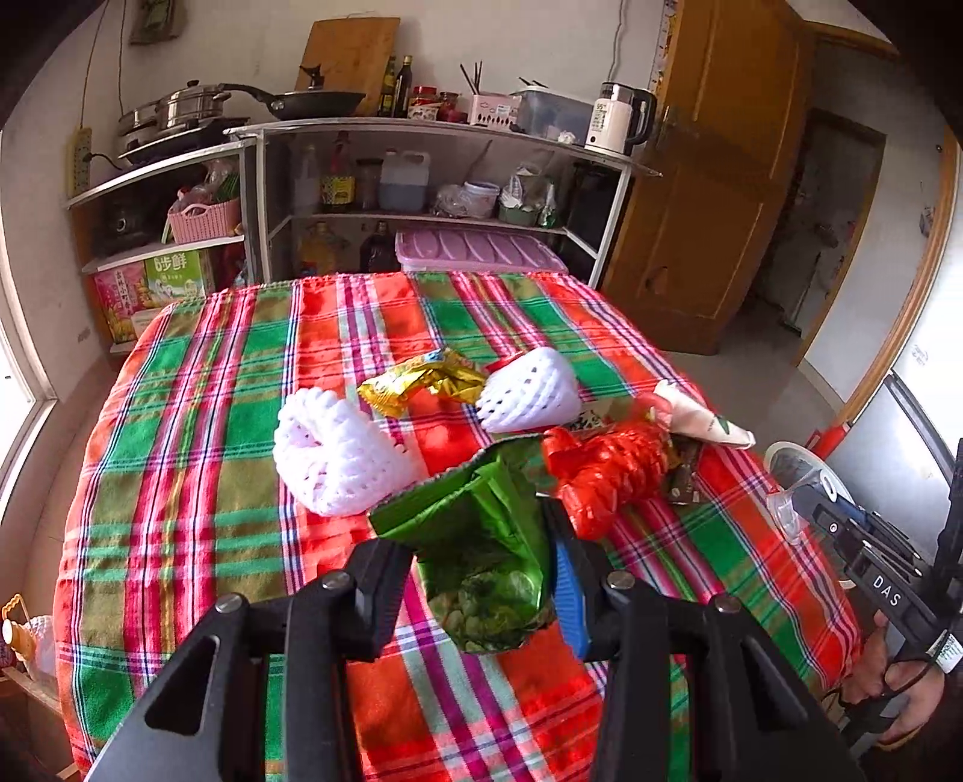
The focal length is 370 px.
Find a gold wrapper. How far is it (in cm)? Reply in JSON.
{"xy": [443, 370], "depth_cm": 23.1}
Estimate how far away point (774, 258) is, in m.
2.108
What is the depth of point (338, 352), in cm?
29.7
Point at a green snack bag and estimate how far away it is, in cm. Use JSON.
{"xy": [473, 527], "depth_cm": 10.1}
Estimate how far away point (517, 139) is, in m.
0.750
